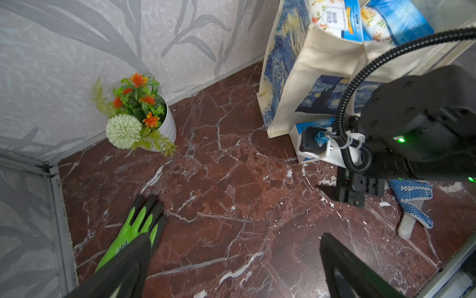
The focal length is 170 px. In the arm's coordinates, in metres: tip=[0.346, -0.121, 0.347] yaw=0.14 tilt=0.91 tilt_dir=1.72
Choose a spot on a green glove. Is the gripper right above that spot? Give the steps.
Green glove: pixel (136, 226)
Going straight down, the gripper lands at: (238, 234)
Error right in the picture ~ -0.238 m
Error up in the picture ~ 0.017 m
Picture right, in the arm's axes = (cos(yaw), sin(yaw)) = (cos(0.14), sin(0.14)) = (0.990, 0.140)
Picture up, in the arm's axes = (-sin(yaw), cos(yaw)) = (-0.140, 0.990)
Move = error right * picture right + error up * picture up = -0.238 * (0.990, 0.140) + 0.017 * (-0.140, 0.990) = (-0.238, -0.016) m
Goal = tip + move = (0.346, -0.121) + (-0.238, -0.016) = (0.108, -0.137) m
Distance to move = sqrt((-0.238)**2 + (-0.016)**2) = 0.239 m
Lined up (within 0.02 m)? 0.239 >= 0.02, so no
